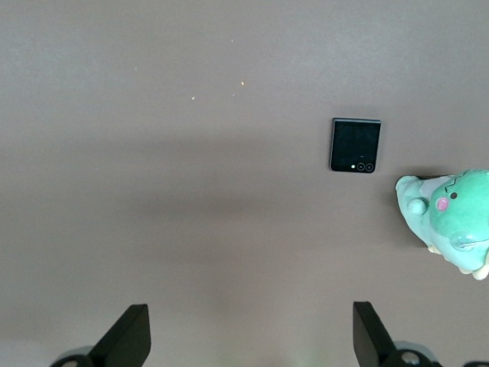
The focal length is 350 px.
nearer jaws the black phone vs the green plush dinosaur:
the green plush dinosaur
